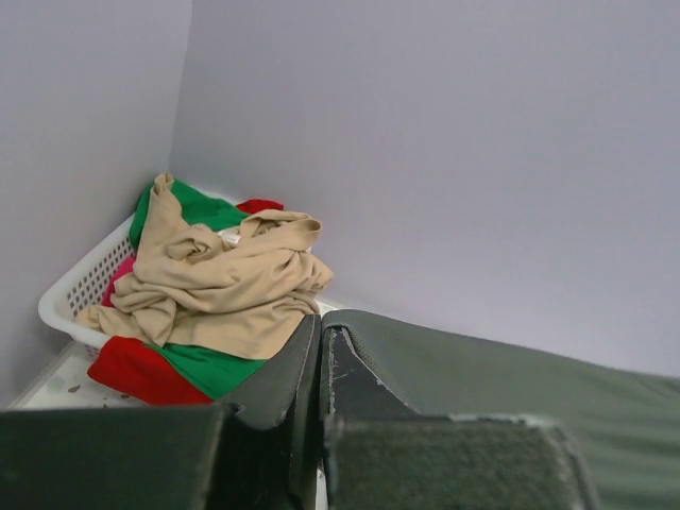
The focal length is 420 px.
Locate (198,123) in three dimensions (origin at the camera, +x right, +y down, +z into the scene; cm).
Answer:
(-23.6, -21.4, 65.4)

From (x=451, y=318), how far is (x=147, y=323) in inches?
20.85

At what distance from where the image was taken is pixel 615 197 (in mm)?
618

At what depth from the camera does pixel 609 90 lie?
541 millimetres

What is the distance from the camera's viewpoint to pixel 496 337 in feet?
2.611

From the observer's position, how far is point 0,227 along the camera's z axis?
38.2 cm

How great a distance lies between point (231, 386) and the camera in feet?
1.487

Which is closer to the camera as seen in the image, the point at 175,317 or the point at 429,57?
the point at 175,317

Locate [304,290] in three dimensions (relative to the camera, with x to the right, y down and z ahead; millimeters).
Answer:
(-55, 41, 536)

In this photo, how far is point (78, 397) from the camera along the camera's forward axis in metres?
0.492

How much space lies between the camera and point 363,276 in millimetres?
765

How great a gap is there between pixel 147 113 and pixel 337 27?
283 mm

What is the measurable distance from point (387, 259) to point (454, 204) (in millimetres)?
154

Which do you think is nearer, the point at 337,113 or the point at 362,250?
the point at 337,113

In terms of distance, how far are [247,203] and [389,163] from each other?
248 mm

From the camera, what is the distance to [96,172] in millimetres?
496

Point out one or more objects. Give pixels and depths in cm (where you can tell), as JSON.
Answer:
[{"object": "white plastic basket", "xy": [80, 287], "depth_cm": 50.1}, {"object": "cloth", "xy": [499, 383]}]

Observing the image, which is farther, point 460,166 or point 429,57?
point 460,166
